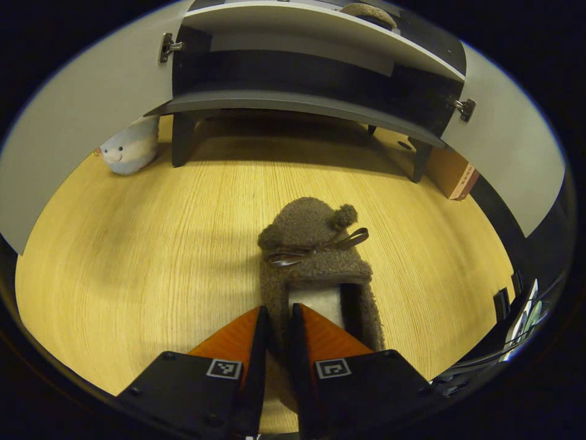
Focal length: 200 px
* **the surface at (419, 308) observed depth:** 18.4 cm
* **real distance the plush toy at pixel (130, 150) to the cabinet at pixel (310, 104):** 29.3 cm
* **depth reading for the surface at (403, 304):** 18.6 cm
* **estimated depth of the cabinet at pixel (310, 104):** 21.3 cm
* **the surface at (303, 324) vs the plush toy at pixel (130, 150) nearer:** The surface at (303, 324)
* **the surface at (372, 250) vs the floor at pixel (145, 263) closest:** The floor at pixel (145, 263)
